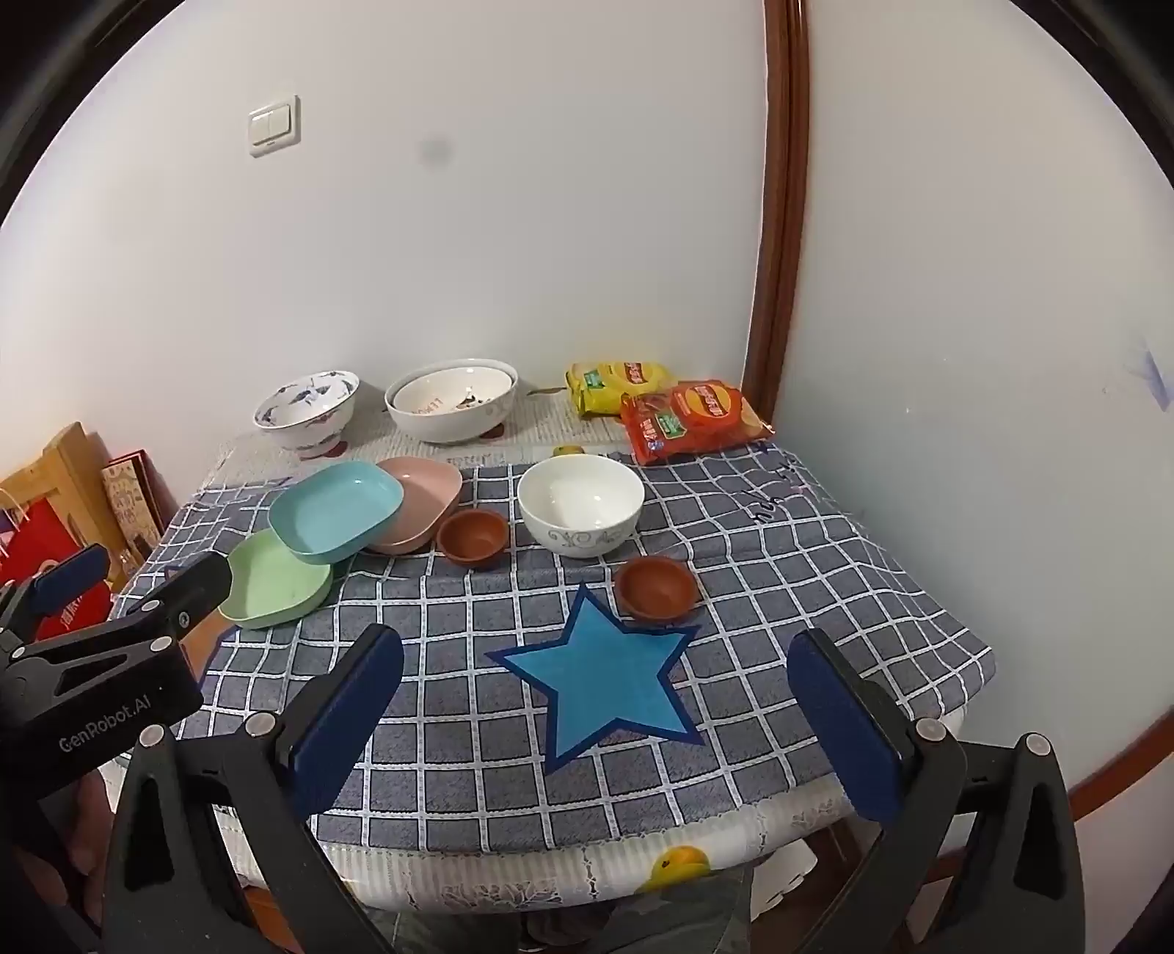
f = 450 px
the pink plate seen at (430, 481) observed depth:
515 mm
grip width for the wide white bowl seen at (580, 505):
118 mm
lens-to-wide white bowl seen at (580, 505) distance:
480 mm
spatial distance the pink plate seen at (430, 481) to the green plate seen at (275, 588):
224 mm
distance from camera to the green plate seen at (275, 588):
385 mm
